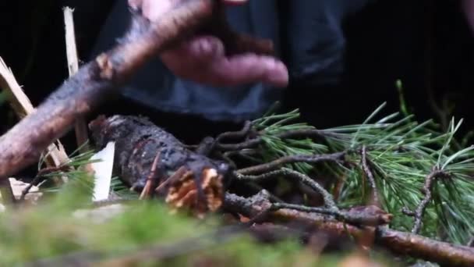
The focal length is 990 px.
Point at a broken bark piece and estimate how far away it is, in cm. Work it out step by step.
Position in the image: (169, 164)
Opposite edges: (91, 122), (222, 197)
Size in the image = √((222 − 91)² + (197 − 122)²) = 151 px
Real size ≈ 11.9 cm
Depth = focal length × real size ÷ size in the image = 990 × 11.9 ÷ 151 = 78.0 cm
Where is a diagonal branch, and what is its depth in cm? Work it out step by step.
Position in the image: (292, 160)
Opposite edges: (237, 171), (345, 153)
Size in the image = √((345 − 237)² + (171 − 153)²) = 109 px
Real size ≈ 10.7 cm
Depth = focal length × real size ÷ size in the image = 990 × 10.7 ÷ 109 = 97.2 cm
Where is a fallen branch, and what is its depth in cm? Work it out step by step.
Position in the image: (281, 136)
Opposite edges: (215, 147), (340, 134)
Size in the image = √((340 − 215)² + (147 − 134)²) = 126 px
Real size ≈ 13.3 cm
Depth = focal length × real size ÷ size in the image = 990 × 13.3 ÷ 126 = 104.5 cm
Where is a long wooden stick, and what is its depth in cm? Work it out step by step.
Position in the image: (72, 71)
Opposite edges: (66, 7), (83, 152)
Size in the image = √((83 − 66)² + (152 − 7)²) = 146 px
Real size ≈ 15.4 cm
Depth = focal length × real size ÷ size in the image = 990 × 15.4 ÷ 146 = 104.4 cm
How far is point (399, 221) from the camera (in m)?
0.953
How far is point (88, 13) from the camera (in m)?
1.415
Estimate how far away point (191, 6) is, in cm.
67.9
